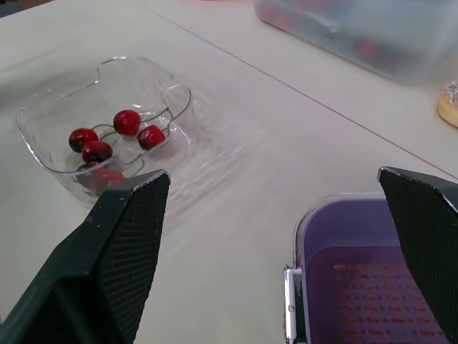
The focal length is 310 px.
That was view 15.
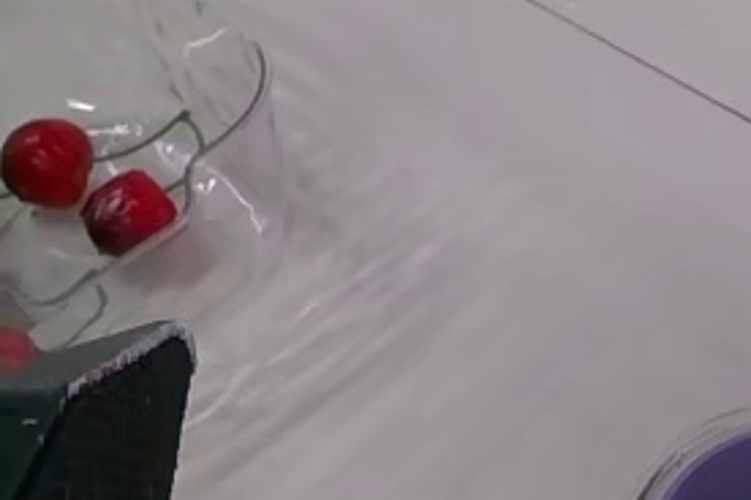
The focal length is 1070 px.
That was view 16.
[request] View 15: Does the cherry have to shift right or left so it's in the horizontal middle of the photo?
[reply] Right.
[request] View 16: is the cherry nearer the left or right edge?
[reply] Left.
